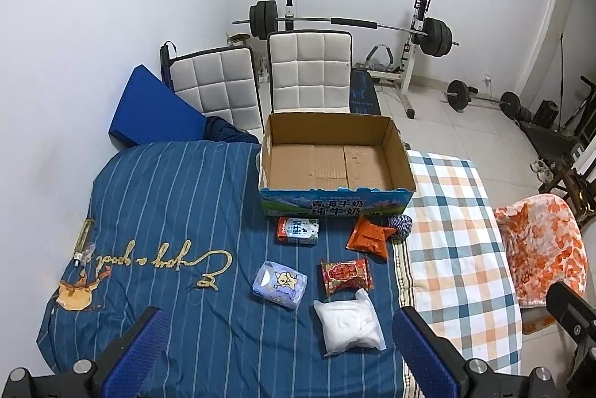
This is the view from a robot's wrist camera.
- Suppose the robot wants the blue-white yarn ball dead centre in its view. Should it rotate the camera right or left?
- right
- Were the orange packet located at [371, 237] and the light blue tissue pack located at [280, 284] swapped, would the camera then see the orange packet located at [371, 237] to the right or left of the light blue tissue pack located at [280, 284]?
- left
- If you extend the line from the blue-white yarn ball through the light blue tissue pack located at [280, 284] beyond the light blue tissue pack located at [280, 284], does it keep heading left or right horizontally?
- left
